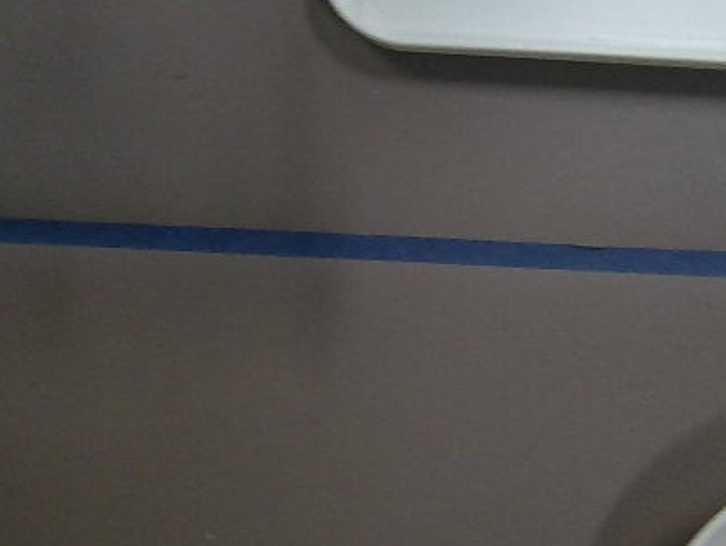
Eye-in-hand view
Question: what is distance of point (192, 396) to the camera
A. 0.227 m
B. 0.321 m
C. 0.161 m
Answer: B

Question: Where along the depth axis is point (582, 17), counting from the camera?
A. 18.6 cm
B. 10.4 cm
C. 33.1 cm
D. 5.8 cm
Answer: C

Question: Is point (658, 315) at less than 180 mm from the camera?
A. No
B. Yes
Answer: A

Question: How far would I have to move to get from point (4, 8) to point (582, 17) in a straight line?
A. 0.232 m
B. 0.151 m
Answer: A

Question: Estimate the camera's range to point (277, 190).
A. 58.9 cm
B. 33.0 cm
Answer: B

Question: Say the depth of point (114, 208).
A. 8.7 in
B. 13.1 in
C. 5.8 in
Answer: B

